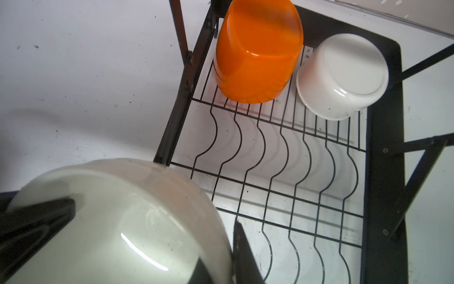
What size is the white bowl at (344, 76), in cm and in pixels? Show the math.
True size ~ 9.7 cm
Edge pixels: (321, 42), (360, 110)
Apparent size = sqrt((360 - 321)**2 + (110 - 42)**2) = 78 px
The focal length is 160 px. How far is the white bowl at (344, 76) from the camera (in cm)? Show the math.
Distance = focal length * true size / apparent size = 160 * 9.7 / 78 = 19.9 cm
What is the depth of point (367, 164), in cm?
23.1
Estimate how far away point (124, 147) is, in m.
0.230
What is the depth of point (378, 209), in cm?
20.4
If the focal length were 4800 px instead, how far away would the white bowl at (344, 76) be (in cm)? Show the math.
Distance = focal length * true size / apparent size = 4800 * 9.7 / 78 = 596.9 cm
